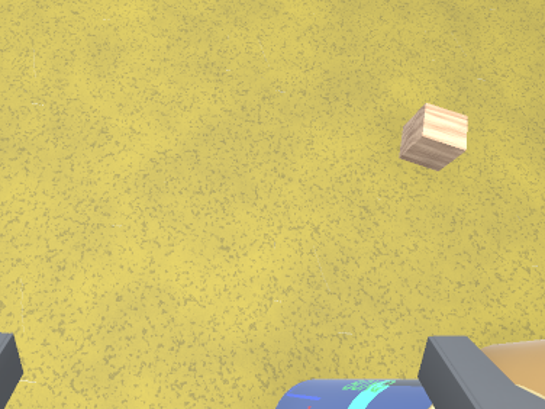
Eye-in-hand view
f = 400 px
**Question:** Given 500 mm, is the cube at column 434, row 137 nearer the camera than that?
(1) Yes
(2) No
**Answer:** 1

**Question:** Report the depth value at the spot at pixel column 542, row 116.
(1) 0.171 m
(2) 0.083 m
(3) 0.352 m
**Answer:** 3

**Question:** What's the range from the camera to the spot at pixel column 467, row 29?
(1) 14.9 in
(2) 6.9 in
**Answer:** 1

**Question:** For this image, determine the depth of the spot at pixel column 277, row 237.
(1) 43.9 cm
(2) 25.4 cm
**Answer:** 2

